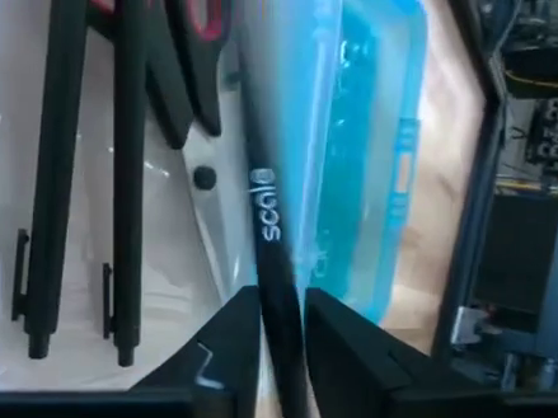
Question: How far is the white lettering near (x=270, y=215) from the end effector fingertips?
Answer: 25 mm

